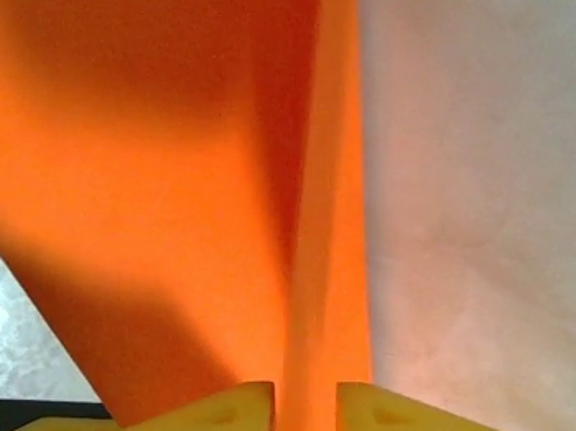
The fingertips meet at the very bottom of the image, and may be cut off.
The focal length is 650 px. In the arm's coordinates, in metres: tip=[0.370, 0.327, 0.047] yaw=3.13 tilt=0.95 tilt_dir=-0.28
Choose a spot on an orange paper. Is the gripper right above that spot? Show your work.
Orange paper: at (140, 109)
Going straight down, the gripper lands at: (463, 343)
Offset right in the picture ≈ -0.041 m
Offset up in the picture ≈ 0.041 m
Picture right, in the arm's axes = (cos(yaw), sin(yaw)) = (cos(3.13), sin(3.13)) = (-1.000, 0.012)
Picture up, in the arm's axes = (-sin(yaw), cos(yaw)) = (-0.012, -1.000)
Move = offset right × picture right + offset up × picture up = -0.041 × (-1.000, 0.012) + 0.041 × (-0.012, -1.000) = (0.041, -0.041) m
Goal = tip + move = (0.370, 0.327) + (0.041, -0.041) = (0.411, 0.286) m
Distance to move = √(0.041² + (-0.041)²) = 0.058 m
Lined up (within 0.02 m)? 0.058 ≥ 0.02, so no
